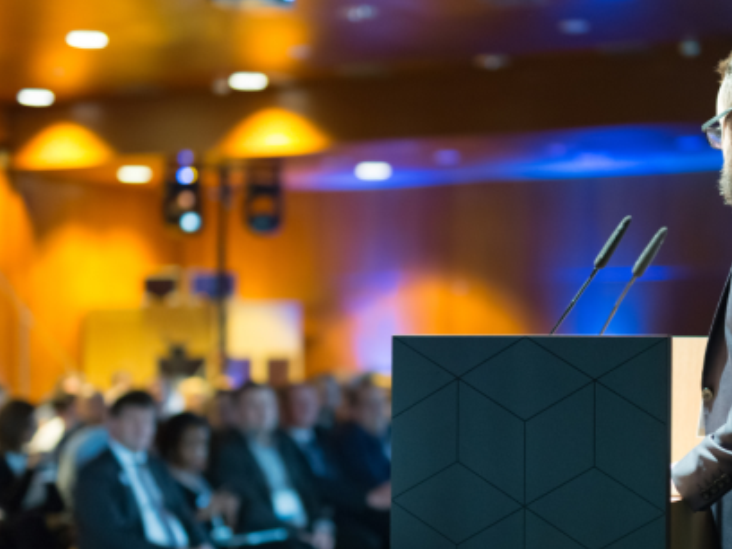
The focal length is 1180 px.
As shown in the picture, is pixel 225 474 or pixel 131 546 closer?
pixel 131 546

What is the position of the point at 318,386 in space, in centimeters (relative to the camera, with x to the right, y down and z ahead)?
(-34, 80, 845)

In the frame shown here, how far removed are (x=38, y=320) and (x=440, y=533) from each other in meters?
11.1

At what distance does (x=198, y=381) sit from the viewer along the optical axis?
9.38 meters

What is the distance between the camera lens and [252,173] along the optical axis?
11087 millimetres

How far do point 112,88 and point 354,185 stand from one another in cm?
346

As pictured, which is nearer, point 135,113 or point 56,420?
point 56,420

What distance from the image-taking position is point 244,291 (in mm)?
13926

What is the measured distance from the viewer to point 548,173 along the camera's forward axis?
12.0 metres

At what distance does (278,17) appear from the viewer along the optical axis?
317 inches

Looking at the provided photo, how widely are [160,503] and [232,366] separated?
6.38 m

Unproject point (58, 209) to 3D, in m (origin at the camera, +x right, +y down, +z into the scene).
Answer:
(-3.22, -0.69, 12.53)

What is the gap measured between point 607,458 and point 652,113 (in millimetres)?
7591

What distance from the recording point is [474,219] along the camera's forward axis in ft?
41.1

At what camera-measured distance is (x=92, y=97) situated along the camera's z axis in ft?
35.9

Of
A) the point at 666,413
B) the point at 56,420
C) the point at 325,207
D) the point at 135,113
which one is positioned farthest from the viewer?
the point at 325,207

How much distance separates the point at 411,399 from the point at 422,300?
10982mm

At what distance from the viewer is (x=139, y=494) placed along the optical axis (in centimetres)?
474

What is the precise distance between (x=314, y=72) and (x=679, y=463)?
8290 millimetres

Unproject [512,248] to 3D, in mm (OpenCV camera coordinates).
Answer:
(1530, -272, 12285)

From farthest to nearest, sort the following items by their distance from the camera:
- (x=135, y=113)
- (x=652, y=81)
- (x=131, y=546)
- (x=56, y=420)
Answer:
(x=135, y=113)
(x=652, y=81)
(x=56, y=420)
(x=131, y=546)

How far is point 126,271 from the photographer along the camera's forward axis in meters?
13.6

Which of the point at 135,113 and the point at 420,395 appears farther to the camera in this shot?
the point at 135,113
